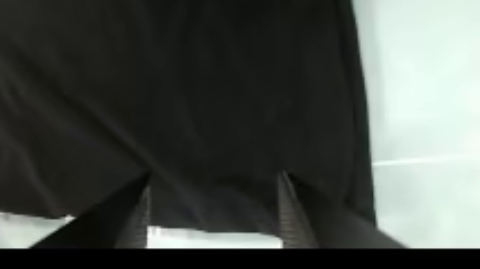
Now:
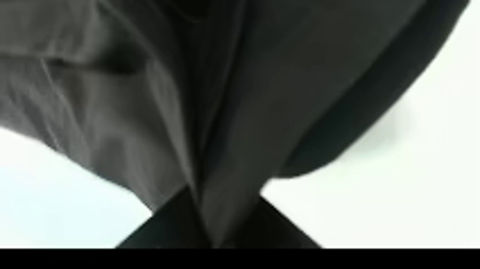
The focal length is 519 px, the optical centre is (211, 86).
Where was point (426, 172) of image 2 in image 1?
out of view
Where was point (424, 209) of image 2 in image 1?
out of view
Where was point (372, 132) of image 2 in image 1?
out of view
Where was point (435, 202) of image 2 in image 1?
out of view
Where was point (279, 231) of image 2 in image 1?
on the gripper
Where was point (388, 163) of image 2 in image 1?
out of view
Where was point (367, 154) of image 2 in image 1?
out of view
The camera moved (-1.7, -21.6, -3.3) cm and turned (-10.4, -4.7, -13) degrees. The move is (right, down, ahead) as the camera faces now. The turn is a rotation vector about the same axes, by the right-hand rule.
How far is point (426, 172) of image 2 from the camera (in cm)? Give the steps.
In image 1: out of view, so can't triangulate
Depth by eye ~ 22.8 cm
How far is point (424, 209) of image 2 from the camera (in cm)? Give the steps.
In image 1: out of view, so can't triangulate
Depth by eye ~ 23.4 cm
